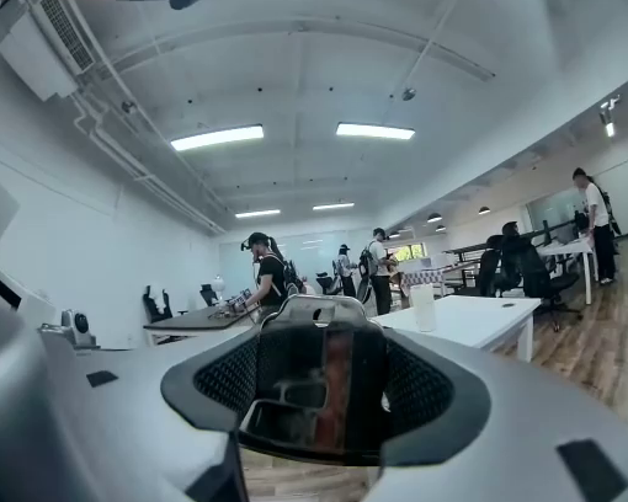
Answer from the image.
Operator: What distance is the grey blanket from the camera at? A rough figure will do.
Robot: no grey blanket in this image
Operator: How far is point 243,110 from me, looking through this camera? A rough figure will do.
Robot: 2.3 m
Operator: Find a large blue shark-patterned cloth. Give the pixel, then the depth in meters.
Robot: can't see any large blue shark-patterned cloth
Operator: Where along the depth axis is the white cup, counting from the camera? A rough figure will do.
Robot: 0.6 m
